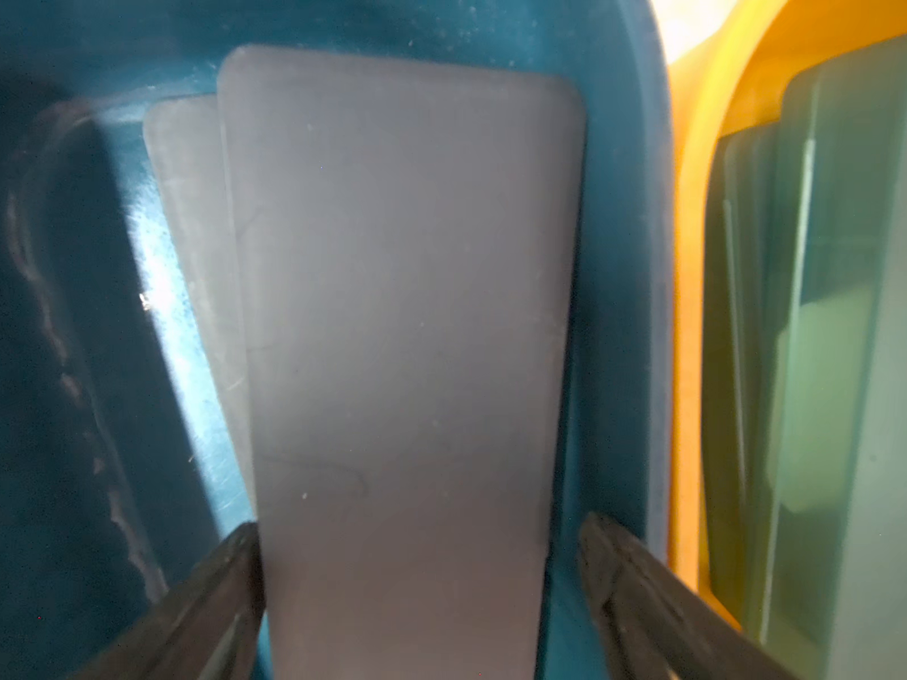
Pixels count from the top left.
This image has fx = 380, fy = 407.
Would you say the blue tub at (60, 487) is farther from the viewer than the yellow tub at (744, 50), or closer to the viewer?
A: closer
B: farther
B
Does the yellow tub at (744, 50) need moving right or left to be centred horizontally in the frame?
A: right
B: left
B
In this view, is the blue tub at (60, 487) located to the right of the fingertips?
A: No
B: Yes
A
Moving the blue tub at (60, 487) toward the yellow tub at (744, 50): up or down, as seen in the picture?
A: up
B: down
A
